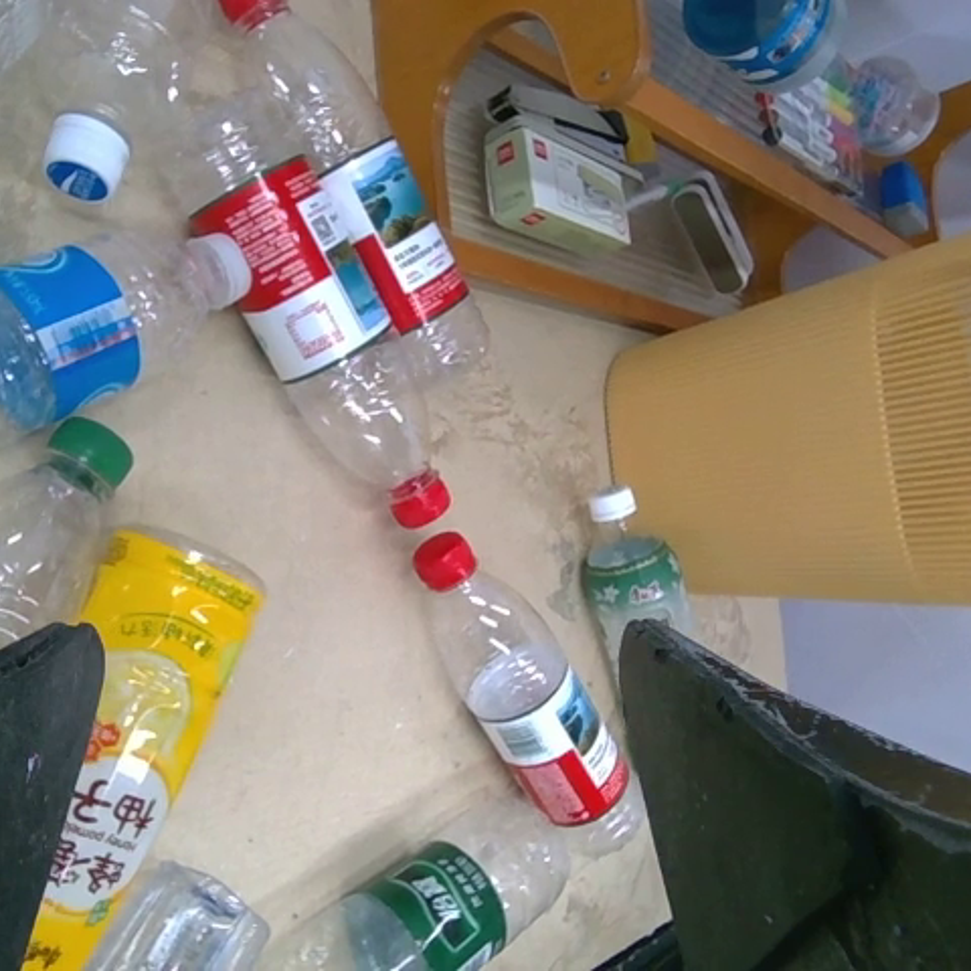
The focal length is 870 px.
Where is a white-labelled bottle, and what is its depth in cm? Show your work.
Pixel: (510, 672)
Edges: (480, 722), (570, 664)
Size in pixels = sqrt((570 - 480)^2 + (722 - 664)^2) = 107 px
Actual size ≈ 6.1 cm
Distance from the camera = focal length * actual size / size in pixels = 870 * 6.1 / 107 = 49.6 cm
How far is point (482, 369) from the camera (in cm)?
57.3
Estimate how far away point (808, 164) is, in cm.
56.0
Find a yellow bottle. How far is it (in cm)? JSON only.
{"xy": [177, 597], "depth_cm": 32.8}
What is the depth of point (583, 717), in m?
0.50
